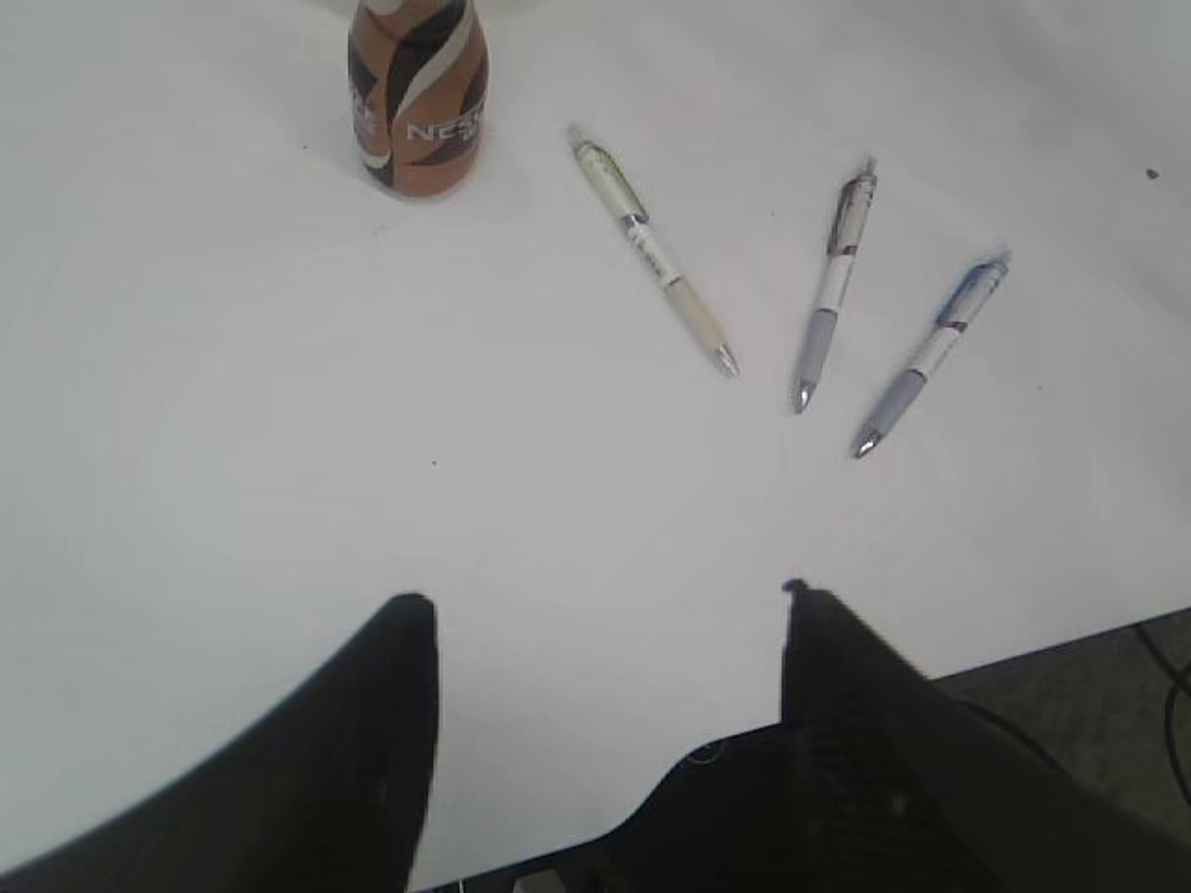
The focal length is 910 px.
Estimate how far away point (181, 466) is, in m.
0.393
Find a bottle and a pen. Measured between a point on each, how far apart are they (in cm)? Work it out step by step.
Bottle: pixel (415, 51), depth ≈ 34.1 cm
Pen: pixel (605, 177), depth ≈ 45.6 cm
Offset across the image ≈ 7.3 cm
Depth offset = 45.6 - 34.1 = 11.5 cm
Straight-line distance = √(offset across the image² + depth offset²) = √(7.3² + 11.5²) = 13.6 cm
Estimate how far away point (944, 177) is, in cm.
50.3
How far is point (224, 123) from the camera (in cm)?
43.1
